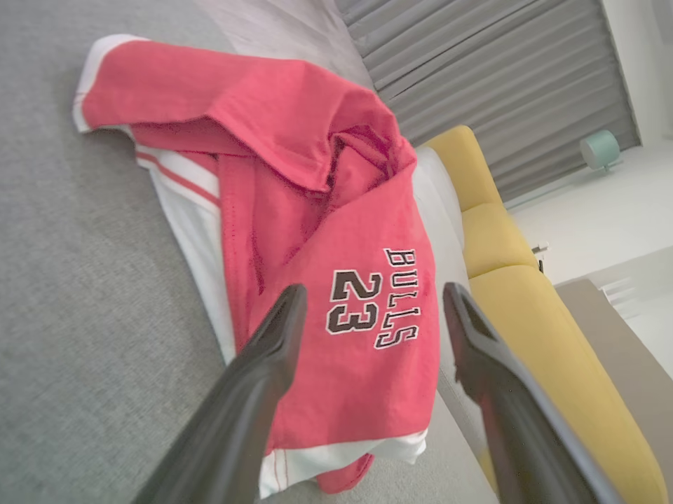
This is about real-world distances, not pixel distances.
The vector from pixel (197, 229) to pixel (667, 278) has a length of 226.3 cm.
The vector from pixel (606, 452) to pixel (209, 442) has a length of 94.0 cm.
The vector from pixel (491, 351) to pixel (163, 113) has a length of 16.1 cm.
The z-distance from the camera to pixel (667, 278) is 156.4 cm.
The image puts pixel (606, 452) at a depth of 65.1 cm.
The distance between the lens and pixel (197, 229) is 17.3 cm.
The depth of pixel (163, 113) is 15.8 cm.
